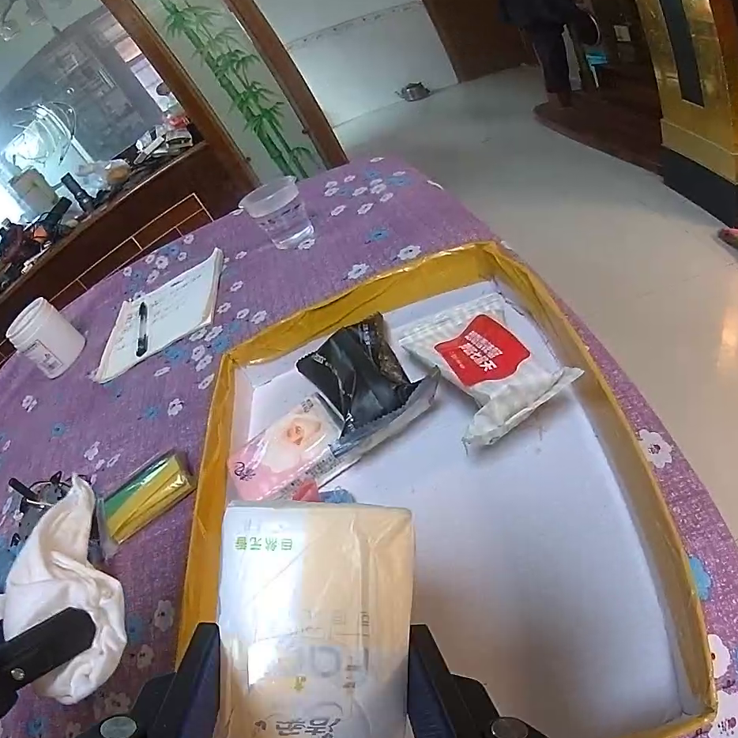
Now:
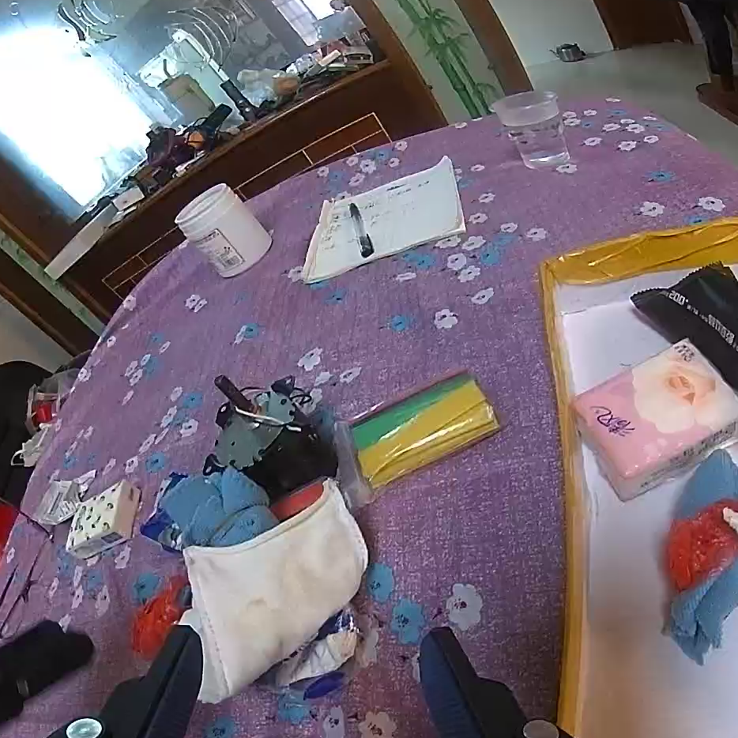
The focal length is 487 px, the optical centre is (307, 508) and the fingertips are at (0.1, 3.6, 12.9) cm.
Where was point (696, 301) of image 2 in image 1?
[330, 358]
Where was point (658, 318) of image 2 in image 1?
[314, 376]
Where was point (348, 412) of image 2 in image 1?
[107, 490]
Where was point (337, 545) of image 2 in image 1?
[82, 585]
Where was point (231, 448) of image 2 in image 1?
[27, 528]
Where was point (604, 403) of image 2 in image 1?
[241, 458]
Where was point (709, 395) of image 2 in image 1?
[314, 435]
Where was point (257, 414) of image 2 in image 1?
[40, 502]
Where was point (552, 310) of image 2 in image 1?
[227, 390]
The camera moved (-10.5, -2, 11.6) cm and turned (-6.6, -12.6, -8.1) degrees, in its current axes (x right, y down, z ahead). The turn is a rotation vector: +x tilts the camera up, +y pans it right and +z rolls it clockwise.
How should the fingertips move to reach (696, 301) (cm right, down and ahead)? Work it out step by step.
Match in image 1: (330, 358)
Lens distortion: too large to triangulate
Depth: about 17.3 cm
Right of the camera: about 20.1 cm
Down from the camera: about -10.7 cm
From the fingertips = (right, down, depth) - fingertips = (20.1, -10.7, 17.3) - (0.1, 3.6, 12.9) = (20.0, -14.3, 4.4) cm
Between the fingers? no
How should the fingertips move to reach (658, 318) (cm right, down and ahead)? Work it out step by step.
Match in image 1: (314, 376)
Lens distortion: too large to triangulate
Depth: about 20.2 cm
Right of the camera: about 19.5 cm
Down from the camera: about -10.5 cm
From the fingertips = (right, down, depth) - fingertips = (19.5, -10.5, 20.2) - (0.1, 3.6, 12.9) = (19.4, -14.1, 7.3) cm
Between the fingers? no
